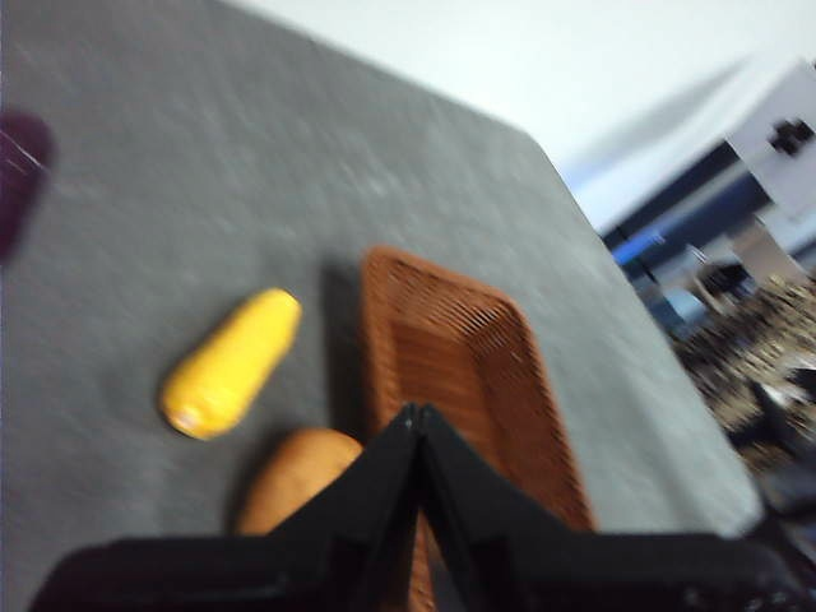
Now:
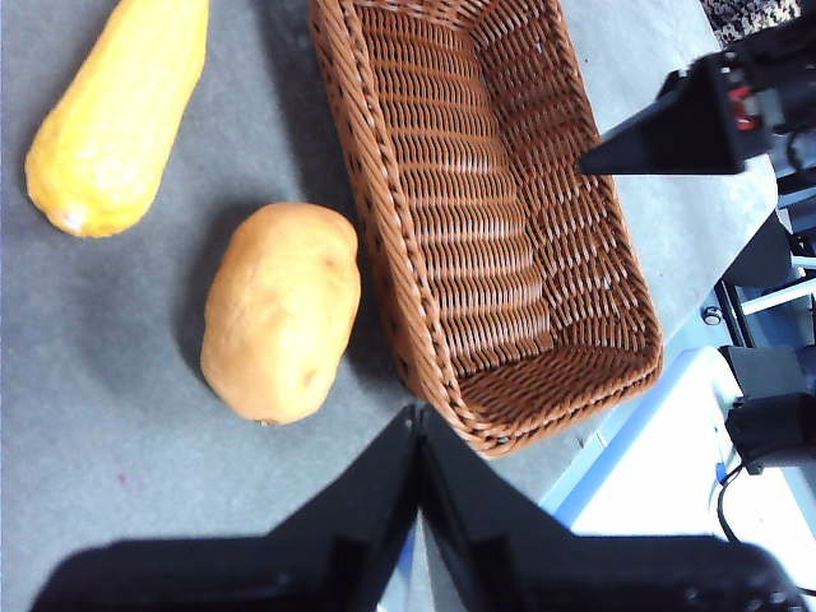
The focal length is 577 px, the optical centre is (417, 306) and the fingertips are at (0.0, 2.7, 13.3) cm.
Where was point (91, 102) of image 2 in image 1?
[213, 352]
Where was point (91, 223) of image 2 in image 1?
[195, 423]
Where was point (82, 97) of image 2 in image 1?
[208, 349]
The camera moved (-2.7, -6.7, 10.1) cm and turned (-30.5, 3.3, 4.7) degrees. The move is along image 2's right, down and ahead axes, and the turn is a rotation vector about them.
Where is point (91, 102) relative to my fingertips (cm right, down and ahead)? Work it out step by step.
Same point in image 1: (213, 352)
Lens distortion: small
With the camera's turn undone = (213, 352) rotated by (30.5, -3.3, -4.7) degrees = (142, 44)
Disparity in y = 44 - 102 = -58 px
Pixels from centre = 44 - 306 = -262 px
Depth = (focal length × move down - pixels from centre × move ahead) / disparity = (577 × (-6.7) - (-262) × 10.1) / (-58) = (-3865.9 - (-2646.2)) / (-58) = -1219.7 / (-58) = 21.0 cm
Right of the camera = (x - centre x) × depth / focal length = (91 - 417) × 21.0 / 577 = -11.9 cm
Down from the camera = (y - centre y) × depth / focal length = (102 - 306) × 21.0 / 577 = -7.4 cm
Offset = (right, down, depth) - fingertips = (-11.9, -7.4, 21.0) - (0.0, 2.7, 13.3) = (-11.9, -10.1, 7.7) cm
Between the fingers? no
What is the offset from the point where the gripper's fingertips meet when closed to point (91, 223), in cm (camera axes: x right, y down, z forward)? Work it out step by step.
Same point in image 1: (195, 423)
Lens distortion: small
With the camera's turn undone = (195, 423) rotated by (30.5, -3.3, -4.7) degrees = (146, 127)
Disparity in y = 127 - 223 = -96 px
Pixels from centre = 127 - 306 = -179 px
Depth = (focal length × move down - pixels from centre × move ahead) / disparity = (577 × (-6.7) - (-179) × 10.1) / (-96) = (-3865.9 - (-1807.9)) / (-96) = -2058 / (-96) = 21.4 cm
Right of the camera = (x - centre x) × depth / focal length = (91 - 417) × 21.4 / 577 = -12.1 cm
Down from the camera = (y - centre y) × depth / focal length = (223 - 306) × 21.4 / 577 = -3.1 cm
Offset = (right, down, depth) - fingertips = (-12.1, -3.1, 21.4) - (0.0, 2.7, 13.3) = (-12.1, -5.8, 8.1) cm
Between the fingers? no
